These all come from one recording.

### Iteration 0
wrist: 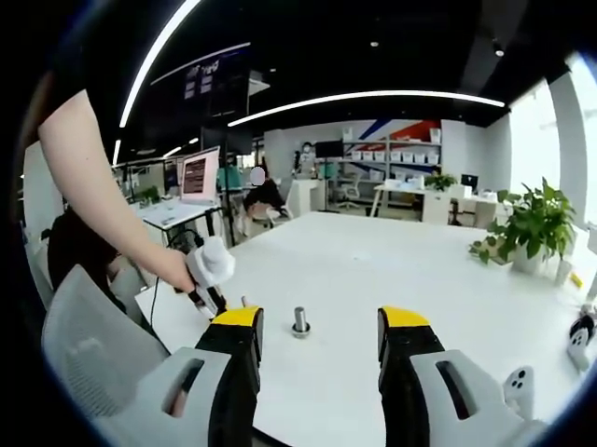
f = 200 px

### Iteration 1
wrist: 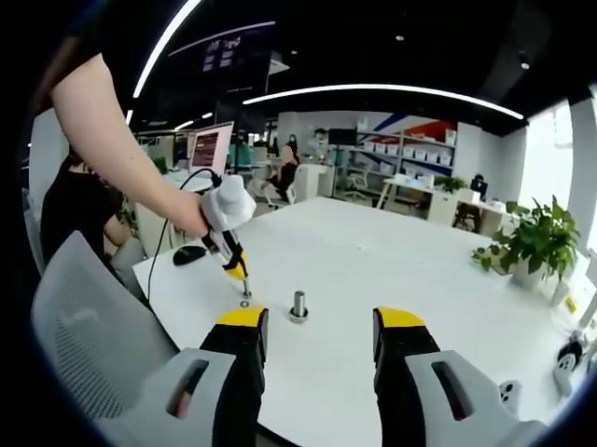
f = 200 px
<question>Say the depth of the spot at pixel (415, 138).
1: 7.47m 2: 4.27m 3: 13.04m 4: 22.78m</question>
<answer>2</answer>
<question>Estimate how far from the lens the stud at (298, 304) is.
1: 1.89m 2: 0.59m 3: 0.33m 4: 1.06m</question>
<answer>3</answer>
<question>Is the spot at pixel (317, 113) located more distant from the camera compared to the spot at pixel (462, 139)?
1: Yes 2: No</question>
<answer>1</answer>
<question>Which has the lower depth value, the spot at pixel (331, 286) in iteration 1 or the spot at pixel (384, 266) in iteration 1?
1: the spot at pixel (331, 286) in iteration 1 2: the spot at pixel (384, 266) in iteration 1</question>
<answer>1</answer>
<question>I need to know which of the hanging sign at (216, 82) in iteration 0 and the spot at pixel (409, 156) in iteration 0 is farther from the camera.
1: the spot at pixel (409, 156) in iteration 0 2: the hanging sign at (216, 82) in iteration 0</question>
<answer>1</answer>
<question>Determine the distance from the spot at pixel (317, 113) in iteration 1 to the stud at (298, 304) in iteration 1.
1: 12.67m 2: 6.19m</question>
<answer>2</answer>
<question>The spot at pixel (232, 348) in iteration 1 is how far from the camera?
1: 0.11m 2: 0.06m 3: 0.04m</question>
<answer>2</answer>
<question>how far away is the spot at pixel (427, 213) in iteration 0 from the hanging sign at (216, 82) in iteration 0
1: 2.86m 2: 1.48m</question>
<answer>1</answer>
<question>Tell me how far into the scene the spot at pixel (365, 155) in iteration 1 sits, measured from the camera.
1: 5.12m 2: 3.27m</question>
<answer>1</answer>
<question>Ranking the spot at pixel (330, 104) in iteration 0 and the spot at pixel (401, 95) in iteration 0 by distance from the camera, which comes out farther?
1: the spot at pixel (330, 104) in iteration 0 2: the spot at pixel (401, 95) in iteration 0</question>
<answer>1</answer>
